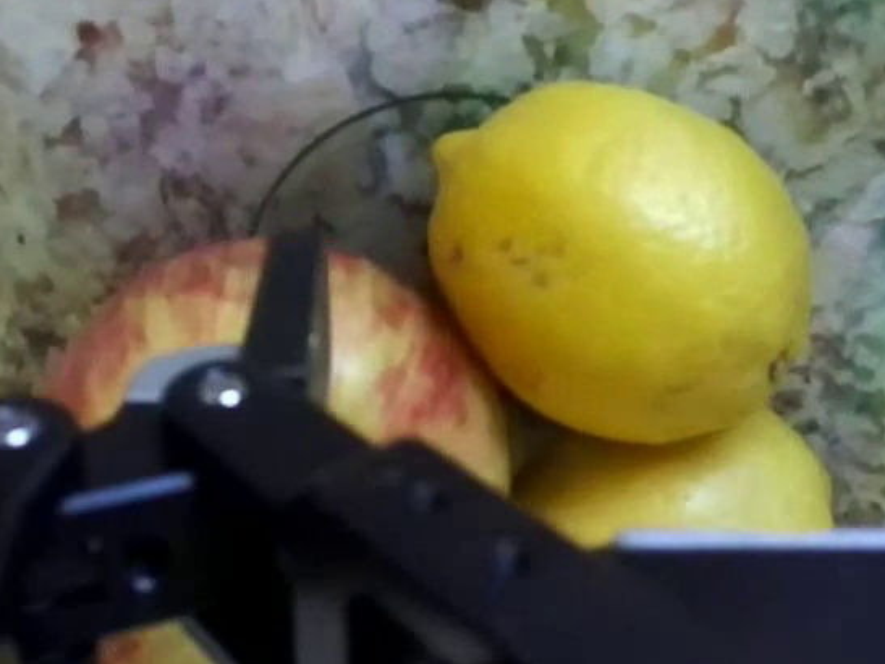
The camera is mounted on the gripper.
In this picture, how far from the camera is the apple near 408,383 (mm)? Roughly 182 millimeters.
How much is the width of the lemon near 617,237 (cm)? Maybe 5.9 centimeters.
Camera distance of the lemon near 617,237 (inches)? It's 6.9 inches away.
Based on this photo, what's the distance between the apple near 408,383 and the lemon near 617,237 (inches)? Close to 1.5 inches.
